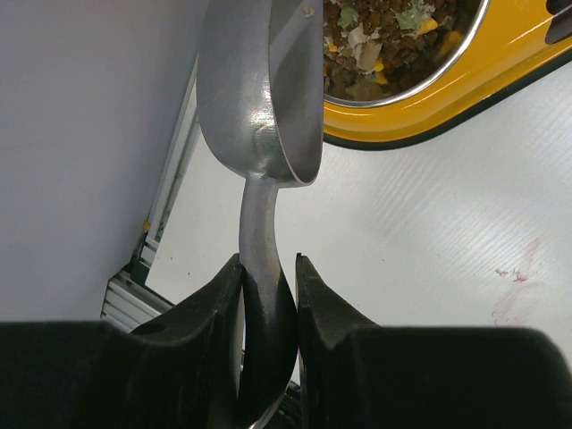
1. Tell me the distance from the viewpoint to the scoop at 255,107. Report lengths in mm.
In this image, the depth of the scoop at 255,107 is roughly 116 mm.
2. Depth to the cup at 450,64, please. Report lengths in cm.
From the lens, the cup at 450,64 is about 21.1 cm away.
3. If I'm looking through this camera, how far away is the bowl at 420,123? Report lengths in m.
The estimated depth of the bowl at 420,123 from the camera is 0.264 m.
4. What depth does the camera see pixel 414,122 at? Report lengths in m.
Pixel 414,122 is at a depth of 0.255 m.
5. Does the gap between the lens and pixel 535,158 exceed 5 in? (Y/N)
Y
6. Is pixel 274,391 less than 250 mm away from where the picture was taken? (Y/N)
Y
